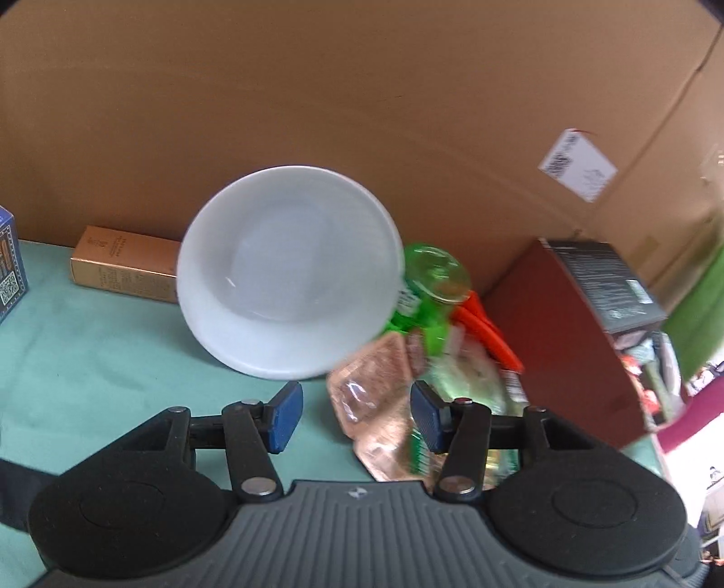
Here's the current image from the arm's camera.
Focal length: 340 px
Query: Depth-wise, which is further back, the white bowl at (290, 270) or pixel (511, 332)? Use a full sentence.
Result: Comparing the white bowl at (290, 270) with pixel (511, 332), the object at greater depth is pixel (511, 332).
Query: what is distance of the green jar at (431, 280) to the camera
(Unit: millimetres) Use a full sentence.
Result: The green jar at (431, 280) lies at roughly 186 mm from the camera.
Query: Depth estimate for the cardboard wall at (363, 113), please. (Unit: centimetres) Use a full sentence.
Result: From the lens, the cardboard wall at (363, 113) is about 15.3 cm away.
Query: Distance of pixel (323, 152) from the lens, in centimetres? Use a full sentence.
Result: In this image, the depth of pixel (323, 152) is roughly 16.7 cm.
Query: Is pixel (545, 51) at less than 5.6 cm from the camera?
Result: no
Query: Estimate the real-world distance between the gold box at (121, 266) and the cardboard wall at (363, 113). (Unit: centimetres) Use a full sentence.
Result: The vector from the gold box at (121, 266) to the cardboard wall at (363, 113) has a length of 15.5 cm.
